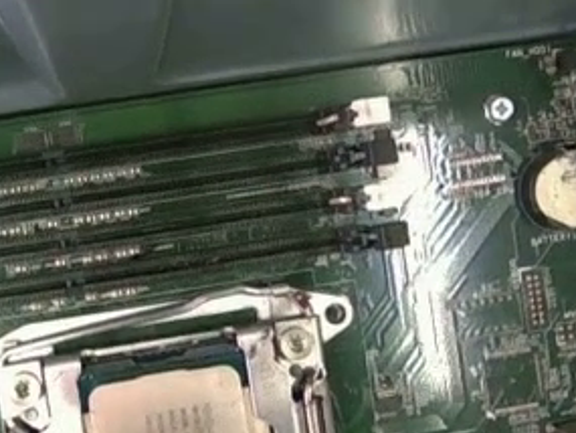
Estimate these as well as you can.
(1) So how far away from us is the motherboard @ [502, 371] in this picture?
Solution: Around 0.226 m
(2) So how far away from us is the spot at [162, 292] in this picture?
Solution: Around 0.207 m
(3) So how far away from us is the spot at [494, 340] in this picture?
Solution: Around 0.225 m
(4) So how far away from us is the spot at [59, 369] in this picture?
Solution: Around 0.196 m
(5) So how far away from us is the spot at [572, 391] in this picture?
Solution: Around 0.230 m
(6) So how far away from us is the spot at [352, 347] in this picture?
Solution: Around 0.217 m
